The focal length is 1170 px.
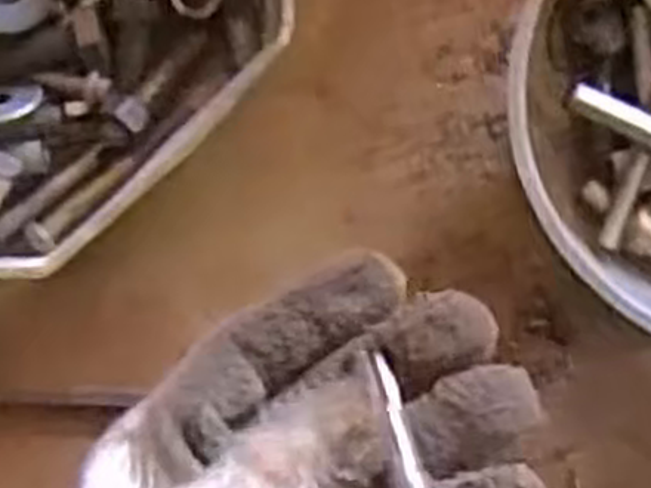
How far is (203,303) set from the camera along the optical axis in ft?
1.464

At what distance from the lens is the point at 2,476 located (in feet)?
1.458

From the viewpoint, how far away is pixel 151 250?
1.462 feet

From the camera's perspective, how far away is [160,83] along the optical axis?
1.403 feet

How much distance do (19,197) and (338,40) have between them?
136 mm

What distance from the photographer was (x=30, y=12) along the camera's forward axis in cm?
41.6

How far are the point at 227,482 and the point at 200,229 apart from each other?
16.0cm

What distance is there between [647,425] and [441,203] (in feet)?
0.367

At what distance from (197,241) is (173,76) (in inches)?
2.52

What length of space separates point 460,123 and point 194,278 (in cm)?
11.8

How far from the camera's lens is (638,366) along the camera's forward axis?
1.490ft

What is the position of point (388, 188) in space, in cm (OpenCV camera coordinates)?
(2.3, -2.1, 45.5)

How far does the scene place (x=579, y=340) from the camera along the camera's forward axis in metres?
0.455

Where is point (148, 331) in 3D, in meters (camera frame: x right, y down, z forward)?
(-0.068, 0.034, 0.446)

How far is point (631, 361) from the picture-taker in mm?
454

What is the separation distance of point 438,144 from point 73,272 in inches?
5.83

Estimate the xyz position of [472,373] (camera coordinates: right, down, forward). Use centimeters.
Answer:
(4.0, 3.6, 33.2)

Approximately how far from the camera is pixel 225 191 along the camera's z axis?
1.479ft

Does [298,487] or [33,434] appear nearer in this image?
[298,487]
